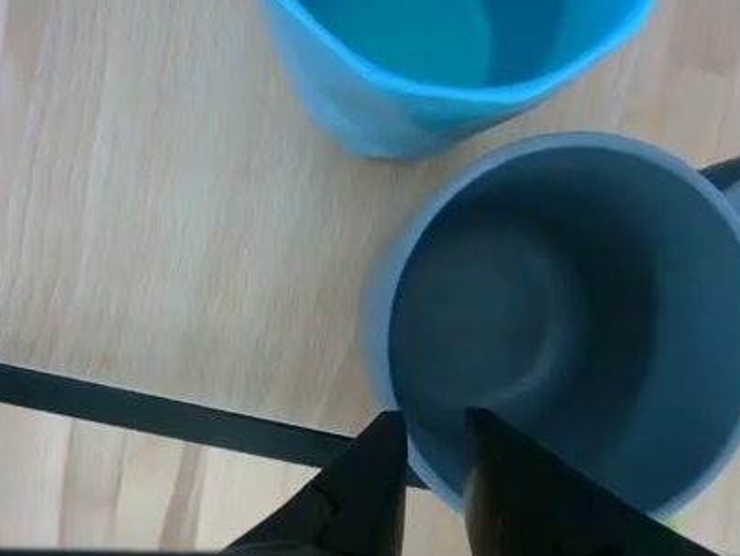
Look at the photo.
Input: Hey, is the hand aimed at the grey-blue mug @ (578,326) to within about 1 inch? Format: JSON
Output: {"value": false}
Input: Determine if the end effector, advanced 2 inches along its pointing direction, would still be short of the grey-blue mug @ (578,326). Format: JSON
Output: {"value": true}
